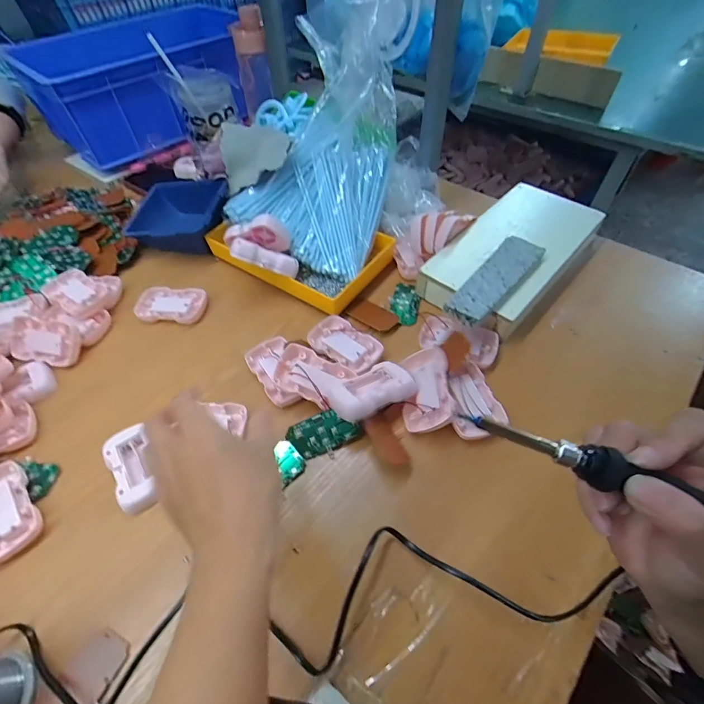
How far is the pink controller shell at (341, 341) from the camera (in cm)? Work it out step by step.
Opposite edges: (315, 326), (376, 363)
Actual size ≈ 8.9 cm
Size in the image = √((376 - 315)² + (363 - 326)²) = 71 px
Focal length ≈ 380 px
Depth = focal length × actual size / size in the image = 380 × 8.9 / 71 = 47.6 cm
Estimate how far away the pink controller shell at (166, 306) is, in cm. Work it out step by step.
Opposite edges: (135, 304), (206, 307)
Actual size ≈ 9.7 cm
Size in the image = √((206 - 135)² + (307 - 304)²) = 71 px
Depth = focal length × actual size / size in the image = 380 × 9.7 / 71 = 51.9 cm
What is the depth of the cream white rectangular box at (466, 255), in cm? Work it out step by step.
Opposite edges: (553, 193), (440, 307)
Actual size ≈ 22.0 cm
Size in the image = √((553 - 440)² + (307 - 193)²) = 161 px
Depth = focal length × actual size / size in the image = 380 × 22.0 / 161 = 51.9 cm
